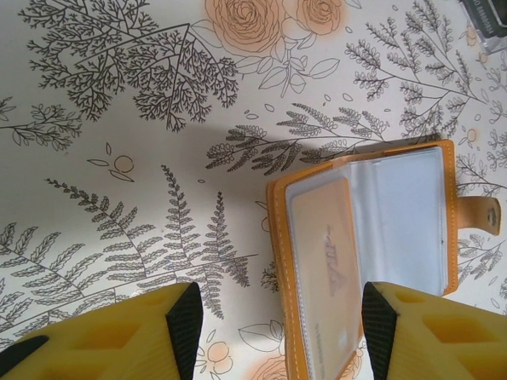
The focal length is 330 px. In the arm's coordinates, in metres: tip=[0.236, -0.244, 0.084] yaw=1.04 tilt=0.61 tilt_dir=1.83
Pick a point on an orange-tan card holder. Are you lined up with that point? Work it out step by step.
Orange-tan card holder: pixel (364, 200)
Where the gripper would land if lowered vertically: (215, 245)
Gap right in the picture ≈ 0.079 m
Gap up in the picture ≈ 0.017 m
Picture right, in the arm's axes = (cos(yaw), sin(yaw)) = (cos(1.04), sin(1.04)) = (0.506, 0.862)
Picture up, in the arm's axes = (-sin(yaw), cos(yaw)) = (-0.862, 0.506)
Move = gap right × picture right + gap up × picture up = 0.079 × (0.506, 0.862) + 0.017 × (-0.862, 0.506) = (0.025, 0.077) m
Target = tip + move = (0.236, -0.244) + (0.025, 0.077) = (0.261, -0.167) m
Distance to move = √(0.025² + 0.077²) = 0.081 m
Lined up (within 0.02 m)? 0.081 ≥ 0.02, so no
